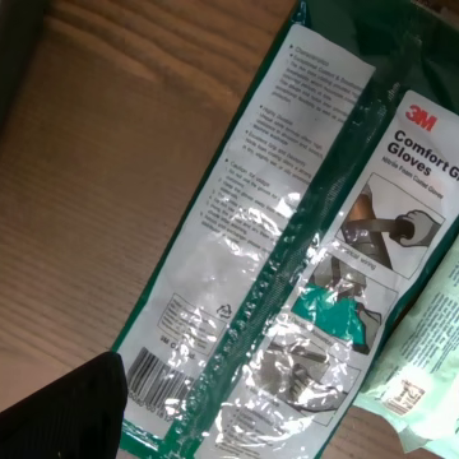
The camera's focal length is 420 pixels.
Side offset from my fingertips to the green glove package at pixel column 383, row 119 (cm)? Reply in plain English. To line the gripper up with the green glove package at pixel column 383, row 119, it needs to move 4.7 cm to the right.
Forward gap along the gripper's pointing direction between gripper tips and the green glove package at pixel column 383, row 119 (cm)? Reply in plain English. The axial distance from the jaws to the green glove package at pixel column 383, row 119 is 14.3 cm.
